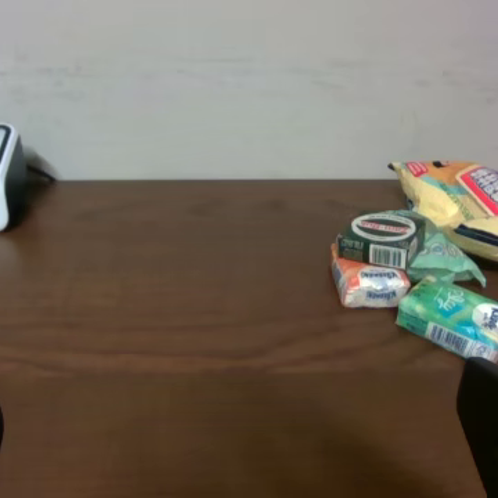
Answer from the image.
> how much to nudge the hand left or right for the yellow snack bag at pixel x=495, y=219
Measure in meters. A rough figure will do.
0.24 to the right
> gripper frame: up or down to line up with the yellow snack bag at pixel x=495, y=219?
down
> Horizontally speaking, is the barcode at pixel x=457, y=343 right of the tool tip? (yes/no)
Yes.
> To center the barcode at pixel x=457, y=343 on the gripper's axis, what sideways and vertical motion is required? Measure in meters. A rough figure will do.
0.18 to the right; 0.13 down
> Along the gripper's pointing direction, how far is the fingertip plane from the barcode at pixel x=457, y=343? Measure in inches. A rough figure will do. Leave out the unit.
8
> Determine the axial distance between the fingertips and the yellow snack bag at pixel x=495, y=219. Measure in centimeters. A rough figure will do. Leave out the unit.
30
